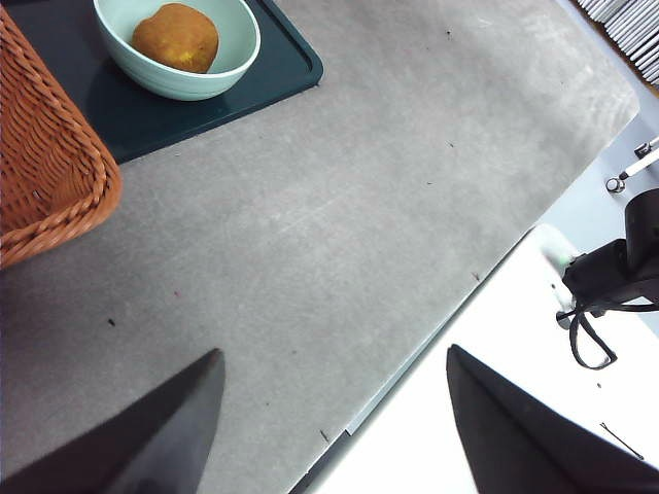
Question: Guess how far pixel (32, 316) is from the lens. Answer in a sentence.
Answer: Pixel (32, 316) sits 27.6 centimeters from the camera.

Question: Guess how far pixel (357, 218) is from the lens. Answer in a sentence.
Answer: Pixel (357, 218) sits 41.9 centimeters from the camera.

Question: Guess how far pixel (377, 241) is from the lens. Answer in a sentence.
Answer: Pixel (377, 241) sits 41.8 centimeters from the camera.

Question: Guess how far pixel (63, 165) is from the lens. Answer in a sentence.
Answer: Pixel (63, 165) sits 28.0 centimeters from the camera.

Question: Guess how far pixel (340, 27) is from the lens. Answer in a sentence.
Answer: Pixel (340, 27) sits 52.8 centimeters from the camera.

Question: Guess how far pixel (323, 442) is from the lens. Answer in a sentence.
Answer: Pixel (323, 442) sits 32.0 centimeters from the camera.

